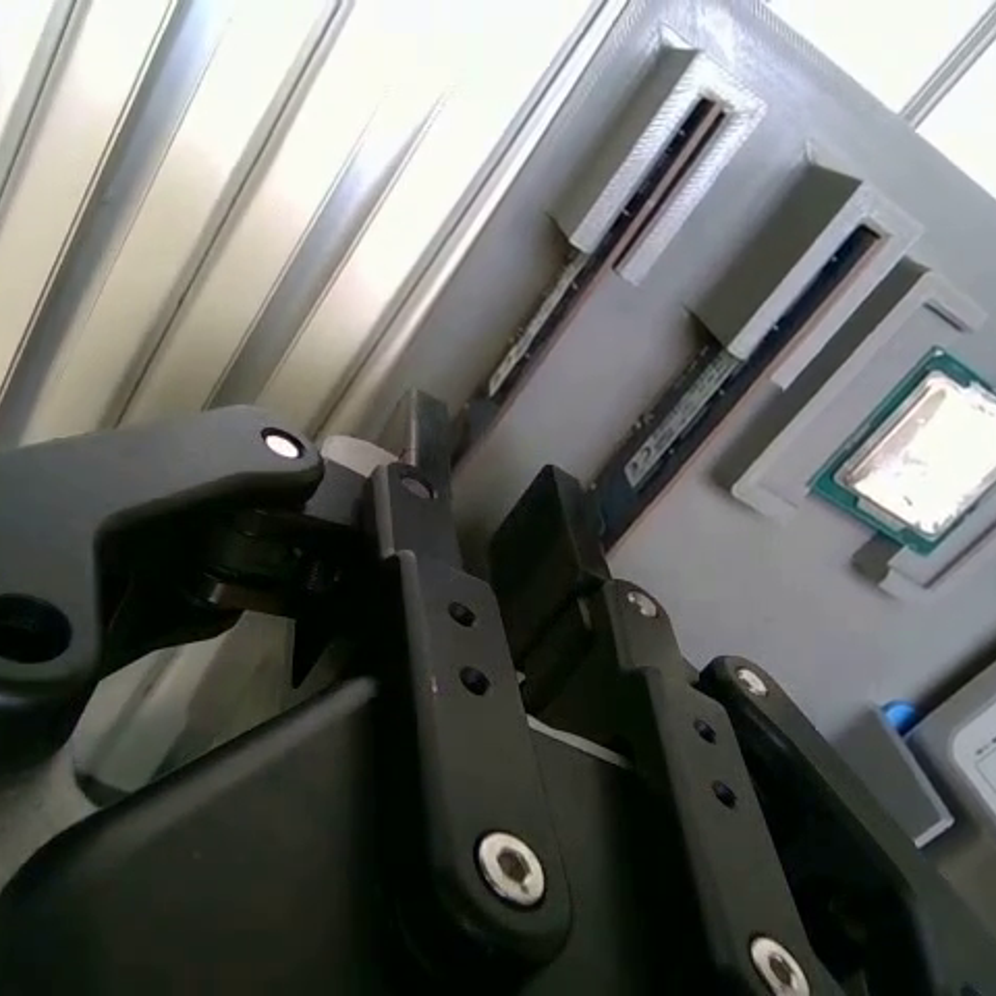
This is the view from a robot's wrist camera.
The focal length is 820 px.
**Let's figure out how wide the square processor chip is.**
0.036 m

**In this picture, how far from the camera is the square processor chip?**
0.171 m

